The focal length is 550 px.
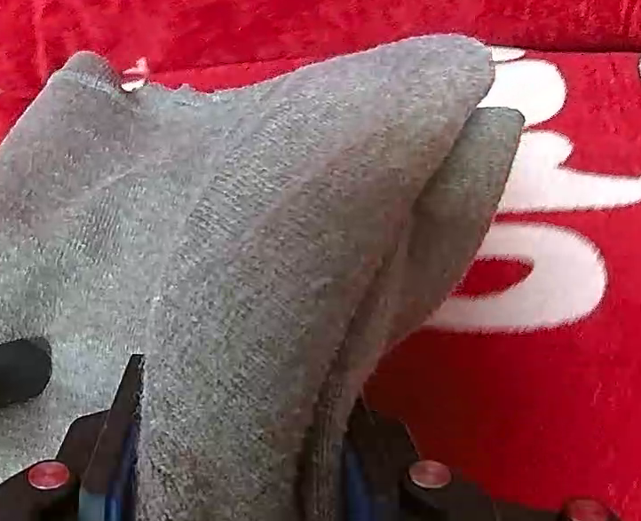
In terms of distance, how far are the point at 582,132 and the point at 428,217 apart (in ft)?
0.710

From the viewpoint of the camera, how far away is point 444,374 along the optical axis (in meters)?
0.225

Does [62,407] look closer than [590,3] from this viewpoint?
Yes

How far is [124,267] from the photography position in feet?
0.561

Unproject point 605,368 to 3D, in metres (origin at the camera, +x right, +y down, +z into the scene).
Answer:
(0.123, 0.046, 0.209)

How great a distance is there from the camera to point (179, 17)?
35.9cm

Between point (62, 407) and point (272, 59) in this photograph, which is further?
point (272, 59)

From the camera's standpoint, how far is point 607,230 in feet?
0.816

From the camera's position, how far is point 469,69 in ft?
0.502

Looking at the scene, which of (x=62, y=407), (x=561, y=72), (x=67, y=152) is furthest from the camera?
(x=561, y=72)

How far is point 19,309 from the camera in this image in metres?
0.160

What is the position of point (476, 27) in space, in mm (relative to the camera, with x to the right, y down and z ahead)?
(107, -150, 328)

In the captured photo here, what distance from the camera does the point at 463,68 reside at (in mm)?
154

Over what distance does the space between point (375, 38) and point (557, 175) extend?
15.9 centimetres

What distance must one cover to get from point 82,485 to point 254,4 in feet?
1.106

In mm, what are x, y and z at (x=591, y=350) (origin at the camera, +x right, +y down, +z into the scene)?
(119, 39, 215)

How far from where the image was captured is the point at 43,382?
0.148 metres

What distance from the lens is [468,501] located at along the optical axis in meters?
0.076

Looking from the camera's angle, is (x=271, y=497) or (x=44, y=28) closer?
(x=271, y=497)

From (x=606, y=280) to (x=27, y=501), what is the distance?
0.244m

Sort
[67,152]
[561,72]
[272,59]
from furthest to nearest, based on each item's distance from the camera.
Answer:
1. [272,59]
2. [561,72]
3. [67,152]

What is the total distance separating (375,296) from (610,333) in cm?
15.7

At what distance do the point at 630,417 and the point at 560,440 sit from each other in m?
0.033
